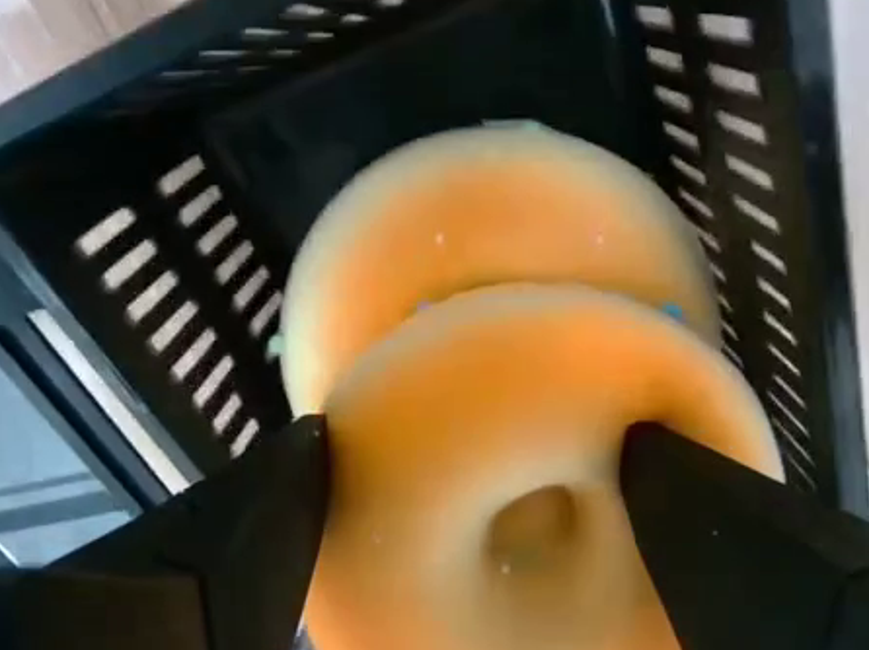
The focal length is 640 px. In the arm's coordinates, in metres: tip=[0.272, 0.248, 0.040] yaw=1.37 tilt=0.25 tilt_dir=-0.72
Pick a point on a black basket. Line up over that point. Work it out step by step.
Black basket: pixel (147, 180)
Going straight down, the gripper lands at: (478, 444)
Offset right in the picture ~ -0.064 m
Offset up in the picture ~ 0.036 m
Picture right, in the arm's axes = (cos(yaw), sin(yaw)) = (cos(1.37), sin(1.37)) = (0.199, 0.980)
Picture up, in the arm's axes = (-sin(yaw), cos(yaw)) = (-0.980, 0.199)
Move = offset right * picture right + offset up * picture up = -0.064 * (0.199, 0.980) + 0.036 * (-0.980, 0.199) = (-0.048, -0.056) m
Goal = tip + move = (0.272, 0.248) + (-0.048, -0.056) = (0.224, 0.192) m
Length of the move = sqrt((-0.048)**2 + (-0.056)**2) = 0.074 m
Lined up before moving (within 0.02 m)? 0.074 >= 0.02, so no
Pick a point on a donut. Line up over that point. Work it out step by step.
Donut: pixel (480, 586)
Going straight down, the gripper lands at: (478, 444)
Offset right in the picture ~ 0.002 m
Offset up in the picture ~ -0.016 m
Picture right, in the arm's axes = (cos(yaw), sin(yaw)) = (cos(1.37), sin(1.37)) = (0.199, 0.980)
Picture up, in the arm's axes = (-sin(yaw), cos(yaw)) = (-0.980, 0.199)
Move = offset right * picture right + offset up * picture up = 0.002 * (0.199, 0.980) + (-0.016) * (-0.980, 0.199) = (0.016, -0.001) m
Goal = tip + move = (0.272, 0.248) + (0.016, -0.001) = (0.288, 0.247) m
Length of the move = sqrt(0.016**2 + (-0.001)**2) = 0.016 m
Lined up before moving (within 0.02 m)? 0.016 < 0.02, so yes
